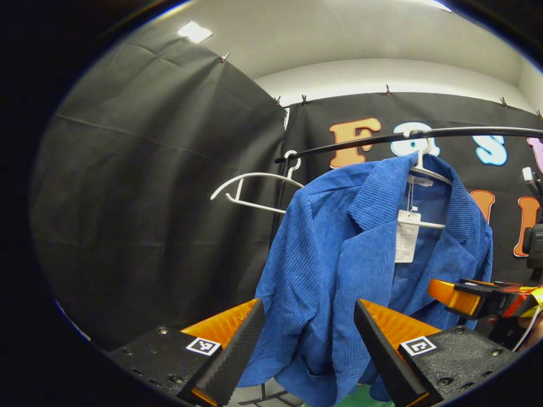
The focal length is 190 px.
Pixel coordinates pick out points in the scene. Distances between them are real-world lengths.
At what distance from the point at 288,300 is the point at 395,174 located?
232mm

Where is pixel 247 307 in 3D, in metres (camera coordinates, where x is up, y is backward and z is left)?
(-0.091, -0.128, 0.023)

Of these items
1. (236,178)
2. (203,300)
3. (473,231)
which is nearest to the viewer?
(473,231)

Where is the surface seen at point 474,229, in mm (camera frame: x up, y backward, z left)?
(-43, -164, -309)

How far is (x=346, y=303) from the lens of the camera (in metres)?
0.181

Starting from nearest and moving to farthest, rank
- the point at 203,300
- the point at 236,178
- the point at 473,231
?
the point at 473,231
the point at 236,178
the point at 203,300

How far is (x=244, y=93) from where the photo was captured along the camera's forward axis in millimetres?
849

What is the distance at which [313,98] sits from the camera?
3.482 feet

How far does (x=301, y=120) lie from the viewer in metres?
1.057

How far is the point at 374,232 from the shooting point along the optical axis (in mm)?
198

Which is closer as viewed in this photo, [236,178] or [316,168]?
[236,178]

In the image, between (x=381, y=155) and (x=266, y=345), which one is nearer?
(x=266, y=345)

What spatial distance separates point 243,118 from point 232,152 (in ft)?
0.733

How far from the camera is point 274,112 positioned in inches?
41.78

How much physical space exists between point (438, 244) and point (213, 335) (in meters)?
0.322

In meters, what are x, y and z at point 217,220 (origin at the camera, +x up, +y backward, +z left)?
(-0.075, -0.763, 0.223)

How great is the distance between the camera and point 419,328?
62 millimetres

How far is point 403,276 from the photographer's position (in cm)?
24.4

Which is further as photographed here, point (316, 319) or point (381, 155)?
point (381, 155)

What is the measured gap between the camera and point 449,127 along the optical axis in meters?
0.499

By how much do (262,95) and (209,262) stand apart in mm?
1029

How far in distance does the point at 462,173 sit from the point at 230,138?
3.298 feet

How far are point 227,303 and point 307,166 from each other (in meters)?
0.853
